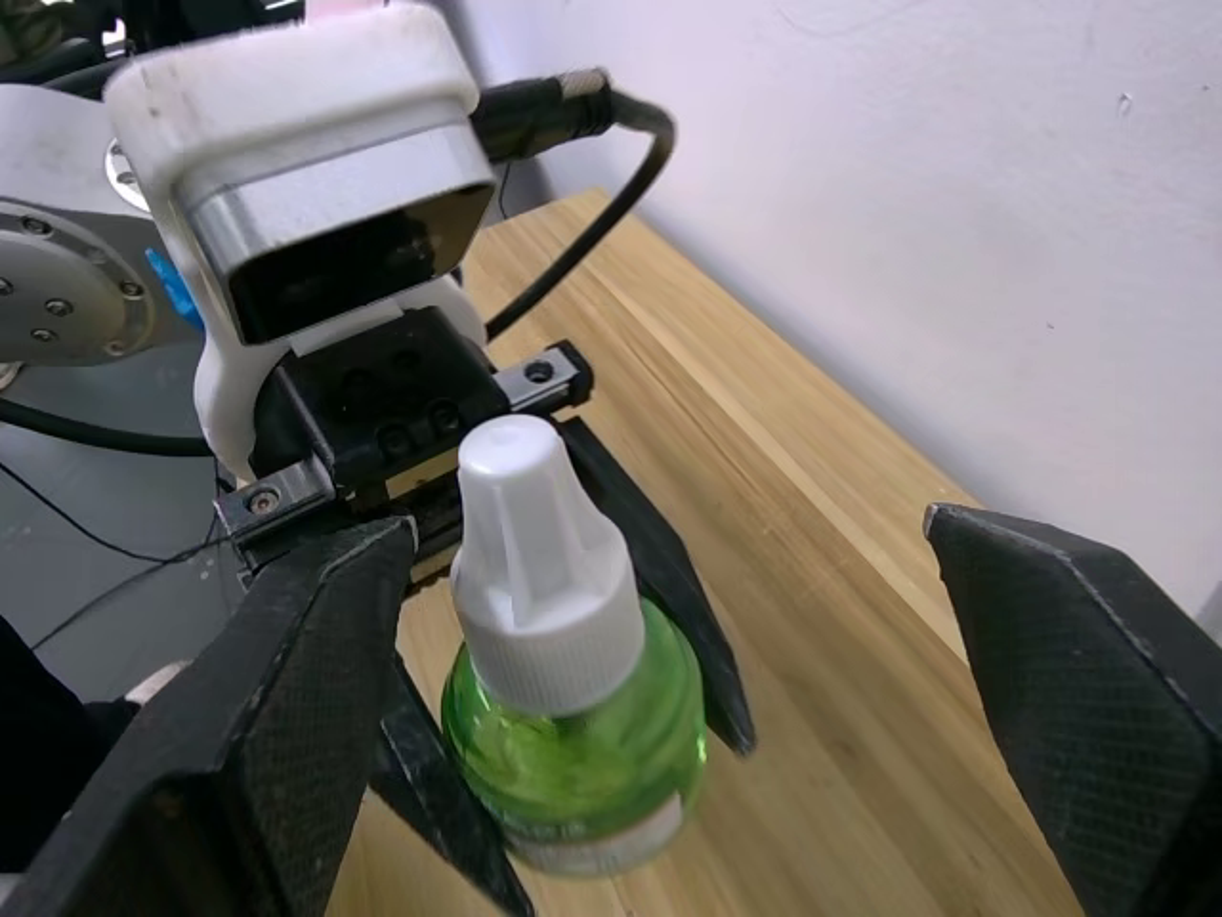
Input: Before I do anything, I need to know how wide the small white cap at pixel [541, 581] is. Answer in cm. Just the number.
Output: 2.3
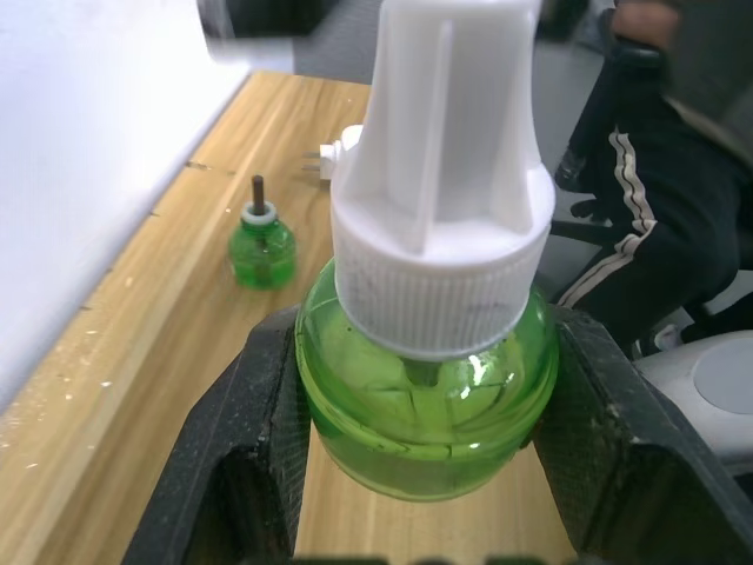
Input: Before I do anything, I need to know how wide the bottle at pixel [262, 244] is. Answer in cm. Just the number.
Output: 3.5
